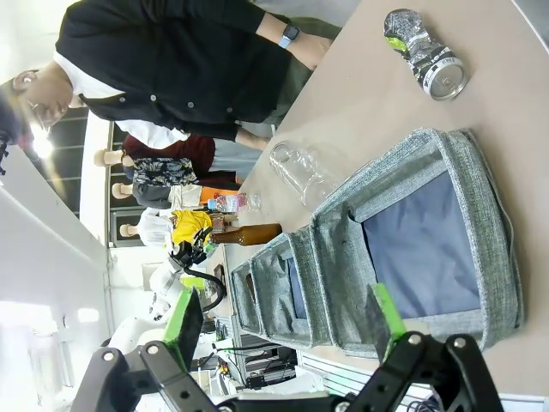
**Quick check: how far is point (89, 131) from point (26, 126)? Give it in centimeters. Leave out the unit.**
643.2

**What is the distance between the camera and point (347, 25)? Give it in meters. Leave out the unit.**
0.476

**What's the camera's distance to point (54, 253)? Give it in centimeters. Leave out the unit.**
294.5

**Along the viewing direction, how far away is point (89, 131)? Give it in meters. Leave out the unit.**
5.711

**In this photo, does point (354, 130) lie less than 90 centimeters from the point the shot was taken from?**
Yes

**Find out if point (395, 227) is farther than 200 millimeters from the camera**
Yes

